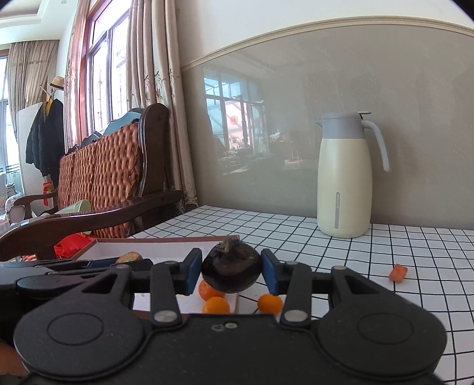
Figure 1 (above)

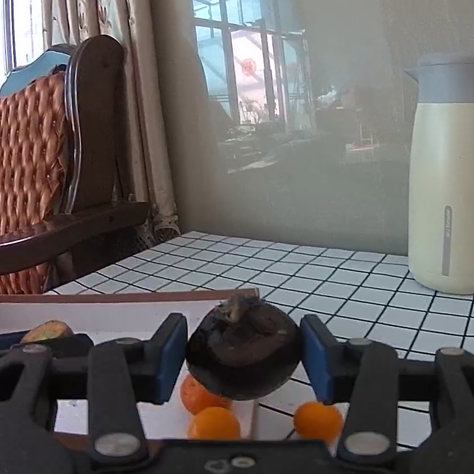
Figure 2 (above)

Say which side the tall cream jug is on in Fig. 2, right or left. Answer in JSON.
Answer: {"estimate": "right"}
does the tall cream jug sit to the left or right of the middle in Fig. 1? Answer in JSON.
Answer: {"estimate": "right"}
